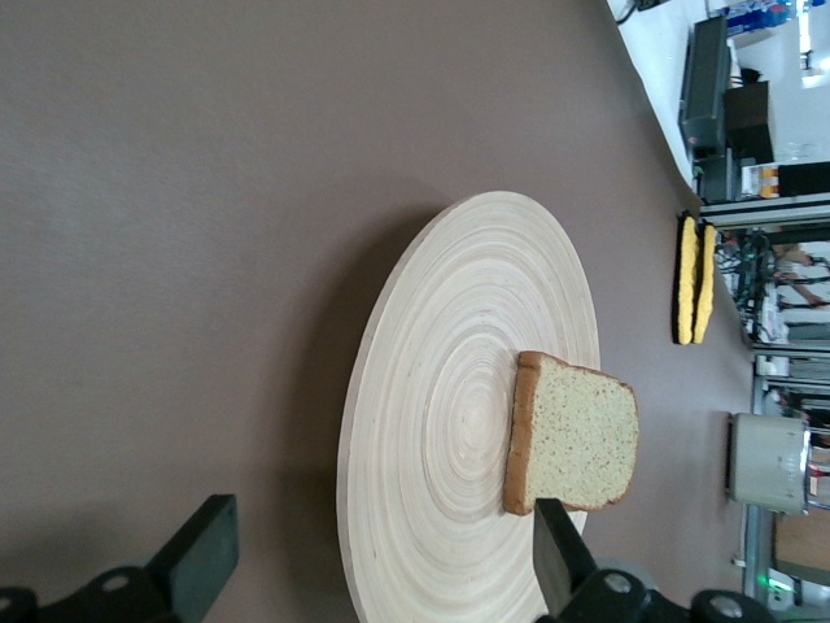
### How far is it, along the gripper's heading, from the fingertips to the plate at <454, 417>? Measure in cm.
Approximately 15.2 cm

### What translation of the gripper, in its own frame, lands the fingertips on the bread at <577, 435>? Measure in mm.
133 mm to the right; 48 mm down; 220 mm forward

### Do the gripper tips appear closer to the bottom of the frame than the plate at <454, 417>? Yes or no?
Yes

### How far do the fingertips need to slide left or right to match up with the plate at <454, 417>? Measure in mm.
32 mm to the right

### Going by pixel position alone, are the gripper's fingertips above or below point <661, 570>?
Above

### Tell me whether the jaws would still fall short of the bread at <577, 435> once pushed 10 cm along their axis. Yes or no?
Yes

